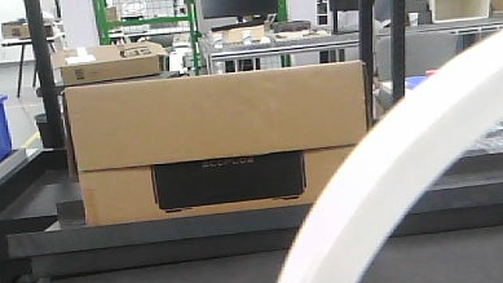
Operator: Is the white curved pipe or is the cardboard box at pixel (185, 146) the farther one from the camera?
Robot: The cardboard box, it's more distant.
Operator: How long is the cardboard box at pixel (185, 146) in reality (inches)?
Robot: My estimate is 18 in.
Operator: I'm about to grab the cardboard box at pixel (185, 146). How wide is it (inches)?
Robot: Around 8 in, I'd say.
